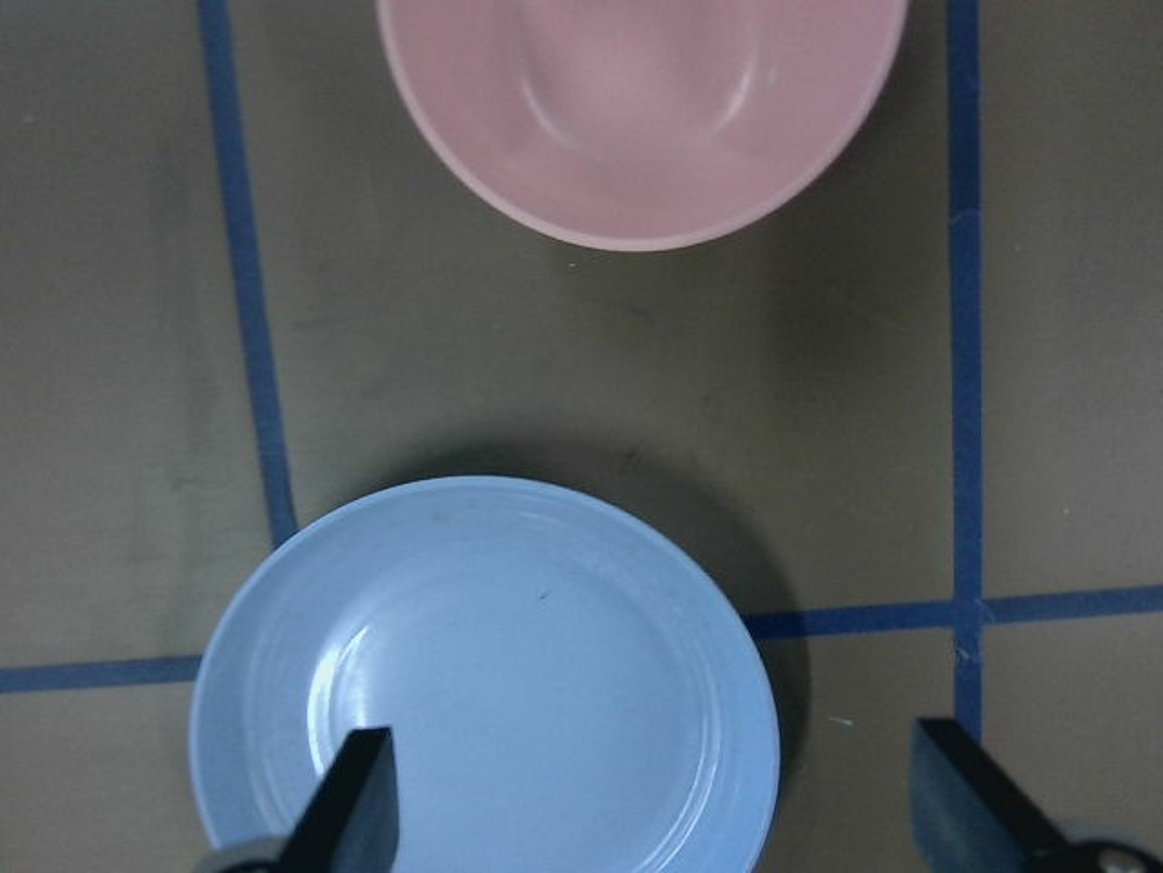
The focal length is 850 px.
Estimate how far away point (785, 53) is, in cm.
25.7
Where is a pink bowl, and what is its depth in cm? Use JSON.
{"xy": [636, 110], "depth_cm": 27.0}
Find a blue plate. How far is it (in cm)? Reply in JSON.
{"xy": [487, 675], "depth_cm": 30.4}
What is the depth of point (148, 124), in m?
0.28
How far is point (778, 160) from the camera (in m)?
0.24
